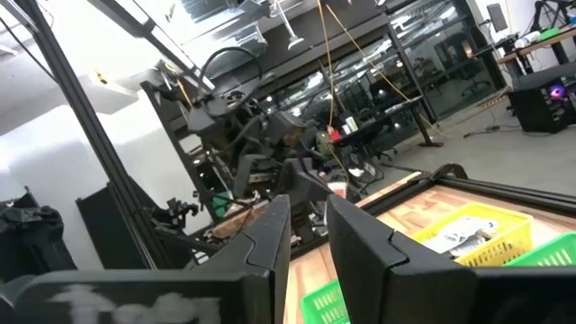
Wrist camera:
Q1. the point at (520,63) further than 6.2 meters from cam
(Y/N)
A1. N.

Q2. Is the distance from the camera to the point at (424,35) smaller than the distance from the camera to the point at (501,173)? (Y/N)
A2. N.

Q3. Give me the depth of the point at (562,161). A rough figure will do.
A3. 2.2 meters.

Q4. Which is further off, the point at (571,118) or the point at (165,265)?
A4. The point at (571,118).

